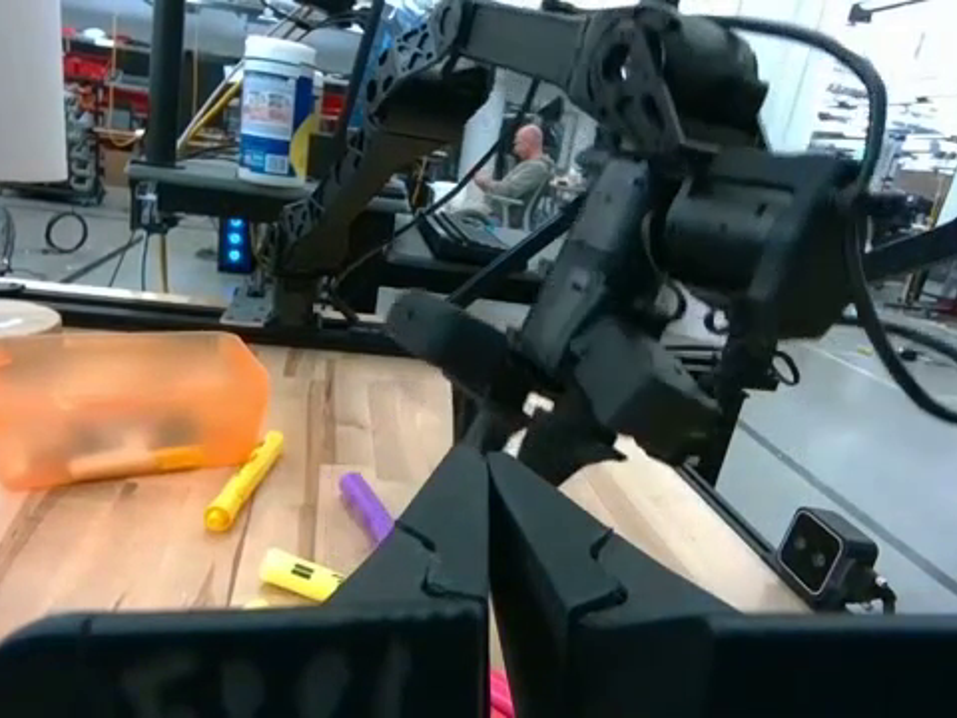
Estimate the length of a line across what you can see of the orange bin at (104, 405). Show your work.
Real size ≈ 9.8 cm
Edge pixels: (119, 334), (129, 475)
Size in the image = √((129 - 119)² + (475 - 334)²) = 141 px
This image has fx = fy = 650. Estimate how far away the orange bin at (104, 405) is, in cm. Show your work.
Depth = focal length · real size / size in the image = 650 · 9.8 / 141 = 45.2 cm
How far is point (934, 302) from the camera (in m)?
4.200
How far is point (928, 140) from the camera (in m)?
4.053
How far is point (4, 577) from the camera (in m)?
0.322
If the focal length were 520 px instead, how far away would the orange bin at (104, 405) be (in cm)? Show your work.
Depth = focal length · real size / size in the image = 520 · 9.8 / 141 = 36.1 cm
